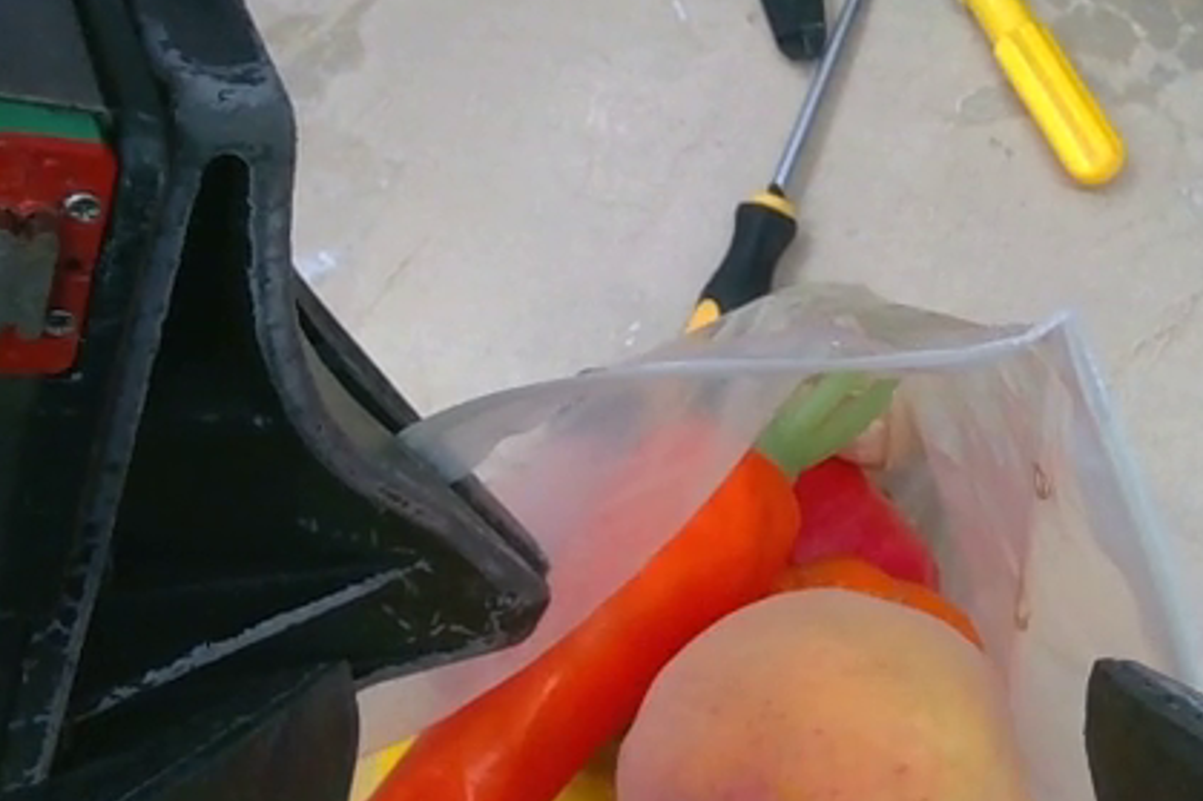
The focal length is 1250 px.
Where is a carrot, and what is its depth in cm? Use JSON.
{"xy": [492, 762], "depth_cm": 21.8}
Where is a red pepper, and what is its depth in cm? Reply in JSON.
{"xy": [857, 526], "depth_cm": 29.8}
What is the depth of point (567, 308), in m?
0.427
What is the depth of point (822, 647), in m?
0.206
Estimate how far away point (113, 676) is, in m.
0.138
